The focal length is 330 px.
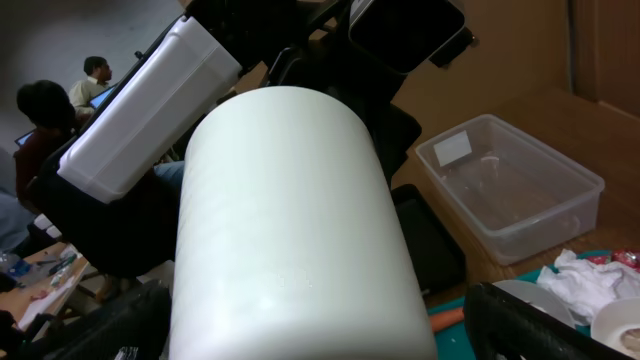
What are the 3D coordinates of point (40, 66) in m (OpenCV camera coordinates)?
(-2.739, -1.110, 3.181)

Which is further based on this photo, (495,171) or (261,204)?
(495,171)

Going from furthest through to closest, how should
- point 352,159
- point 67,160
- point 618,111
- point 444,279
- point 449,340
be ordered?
1. point 618,111
2. point 444,279
3. point 449,340
4. point 67,160
5. point 352,159

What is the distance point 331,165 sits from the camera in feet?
0.287

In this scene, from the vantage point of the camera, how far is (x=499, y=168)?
2.351ft

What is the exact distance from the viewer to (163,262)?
320 millimetres

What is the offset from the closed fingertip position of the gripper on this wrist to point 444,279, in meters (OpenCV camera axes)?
(0.215, 0.135, 0.450)

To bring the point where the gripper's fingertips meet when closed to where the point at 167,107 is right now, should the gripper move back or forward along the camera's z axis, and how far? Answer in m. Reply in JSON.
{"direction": "forward", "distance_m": 0.150}

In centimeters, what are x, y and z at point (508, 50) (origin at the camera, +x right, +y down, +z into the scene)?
(48.6, -32.5, 81.7)

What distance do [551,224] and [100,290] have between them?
7.885 feet

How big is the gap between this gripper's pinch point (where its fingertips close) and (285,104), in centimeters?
5.8

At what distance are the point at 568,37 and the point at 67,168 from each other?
1031 millimetres

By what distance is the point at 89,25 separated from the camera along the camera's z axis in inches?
121.95

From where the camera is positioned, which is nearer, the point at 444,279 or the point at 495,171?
the point at 444,279

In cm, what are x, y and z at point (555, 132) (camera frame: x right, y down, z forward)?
(53.8, -10.4, 72.6)

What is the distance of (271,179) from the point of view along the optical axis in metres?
0.088

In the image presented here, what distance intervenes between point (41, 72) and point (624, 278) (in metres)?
4.364

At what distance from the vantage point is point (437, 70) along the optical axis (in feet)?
2.746

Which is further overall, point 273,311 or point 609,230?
point 609,230

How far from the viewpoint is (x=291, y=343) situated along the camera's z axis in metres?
0.066

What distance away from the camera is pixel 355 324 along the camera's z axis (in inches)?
2.74

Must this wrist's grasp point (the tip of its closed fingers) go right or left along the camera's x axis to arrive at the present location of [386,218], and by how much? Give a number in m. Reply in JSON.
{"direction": "right", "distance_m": 0.020}

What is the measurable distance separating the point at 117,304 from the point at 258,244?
34mm

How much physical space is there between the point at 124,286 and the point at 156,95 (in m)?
2.468

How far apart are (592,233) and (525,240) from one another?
12.2cm

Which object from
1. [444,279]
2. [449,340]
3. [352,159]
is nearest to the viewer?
[352,159]

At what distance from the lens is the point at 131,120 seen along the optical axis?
0.247m
